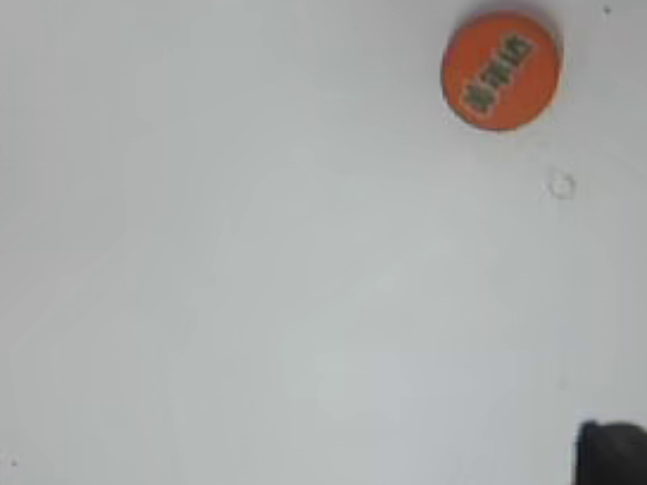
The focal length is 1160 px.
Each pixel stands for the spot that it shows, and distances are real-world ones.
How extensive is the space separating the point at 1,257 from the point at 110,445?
2.40 inches

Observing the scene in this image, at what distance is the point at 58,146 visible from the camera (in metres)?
0.31

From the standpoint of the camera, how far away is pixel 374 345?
0.994ft

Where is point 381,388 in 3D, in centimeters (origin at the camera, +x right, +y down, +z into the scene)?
(1.5, 3.8, 30.5)

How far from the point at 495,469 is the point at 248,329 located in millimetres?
74

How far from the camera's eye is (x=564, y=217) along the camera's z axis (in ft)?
0.94

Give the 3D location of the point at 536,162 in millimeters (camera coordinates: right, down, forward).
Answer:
(51, -19, 284)

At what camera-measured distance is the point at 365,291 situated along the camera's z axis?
0.985 ft

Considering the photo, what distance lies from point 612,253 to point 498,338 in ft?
0.12

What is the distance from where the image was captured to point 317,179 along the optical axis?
0.971 ft

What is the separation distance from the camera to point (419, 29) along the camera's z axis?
282 mm

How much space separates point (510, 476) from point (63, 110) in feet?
0.50

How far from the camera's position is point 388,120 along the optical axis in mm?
289

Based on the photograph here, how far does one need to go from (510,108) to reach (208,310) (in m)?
0.10

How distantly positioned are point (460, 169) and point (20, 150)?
11.8 cm

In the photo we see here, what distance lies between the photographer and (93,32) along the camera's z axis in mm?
299

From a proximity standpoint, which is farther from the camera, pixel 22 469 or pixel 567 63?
pixel 22 469

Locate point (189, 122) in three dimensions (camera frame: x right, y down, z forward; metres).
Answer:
(-0.035, -0.031, 0.300)

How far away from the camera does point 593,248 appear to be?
0.29 metres
